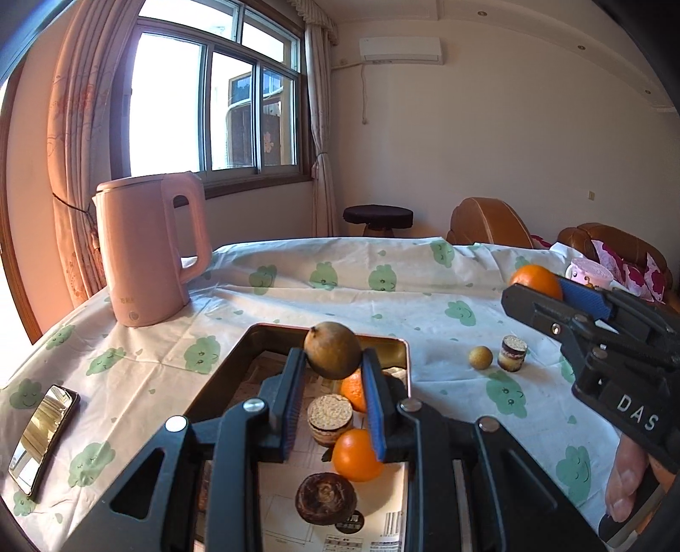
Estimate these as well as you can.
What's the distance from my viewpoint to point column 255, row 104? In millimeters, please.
About 1439 millimeters
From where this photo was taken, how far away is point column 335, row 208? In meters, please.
About 2.376 meters
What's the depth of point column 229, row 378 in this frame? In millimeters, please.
About 204 millimeters
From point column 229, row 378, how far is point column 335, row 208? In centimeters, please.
About 233.6 centimeters
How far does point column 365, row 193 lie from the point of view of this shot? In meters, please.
About 2.436 meters
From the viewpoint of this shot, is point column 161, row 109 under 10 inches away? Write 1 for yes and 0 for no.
0
